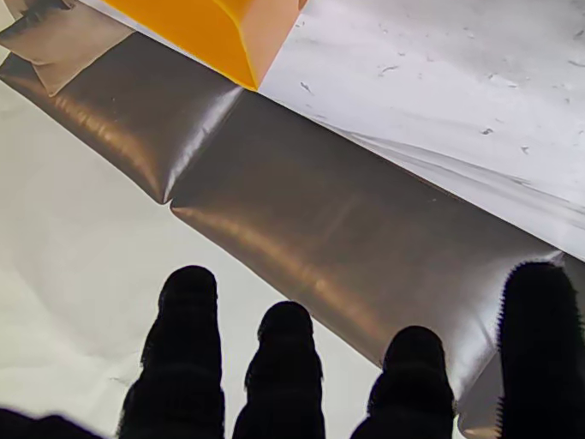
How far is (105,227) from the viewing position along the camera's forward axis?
58.4cm

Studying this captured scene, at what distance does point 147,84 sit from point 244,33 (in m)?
0.501

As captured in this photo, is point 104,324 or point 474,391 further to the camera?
point 104,324

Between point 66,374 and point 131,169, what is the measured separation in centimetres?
26.0

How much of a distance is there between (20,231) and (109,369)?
232 millimetres

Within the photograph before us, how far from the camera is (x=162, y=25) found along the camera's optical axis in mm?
257

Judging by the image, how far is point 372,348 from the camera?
476 mm

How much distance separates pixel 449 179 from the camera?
438 mm

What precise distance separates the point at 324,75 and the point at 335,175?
172 mm

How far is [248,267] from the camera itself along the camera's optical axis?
525mm

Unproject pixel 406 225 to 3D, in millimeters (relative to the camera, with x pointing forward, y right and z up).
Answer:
(494, 118, -5)

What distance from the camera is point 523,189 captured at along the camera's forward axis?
35.1 centimetres

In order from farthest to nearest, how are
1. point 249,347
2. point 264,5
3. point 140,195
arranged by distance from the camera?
point 140,195, point 249,347, point 264,5

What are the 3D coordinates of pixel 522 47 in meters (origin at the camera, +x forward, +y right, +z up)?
(0.193, 0.093, 0.070)

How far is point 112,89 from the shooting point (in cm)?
63.7

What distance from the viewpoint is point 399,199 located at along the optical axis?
502 millimetres

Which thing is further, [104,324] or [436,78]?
[104,324]

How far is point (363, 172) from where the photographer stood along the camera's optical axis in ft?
1.700

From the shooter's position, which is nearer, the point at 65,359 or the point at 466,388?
the point at 466,388

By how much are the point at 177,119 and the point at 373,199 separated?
0.276 metres

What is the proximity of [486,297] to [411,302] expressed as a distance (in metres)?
0.069

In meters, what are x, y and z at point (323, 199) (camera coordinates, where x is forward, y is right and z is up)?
(0.522, 0.034, 0.023)

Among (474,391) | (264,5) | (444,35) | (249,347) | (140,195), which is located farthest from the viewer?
(140,195)
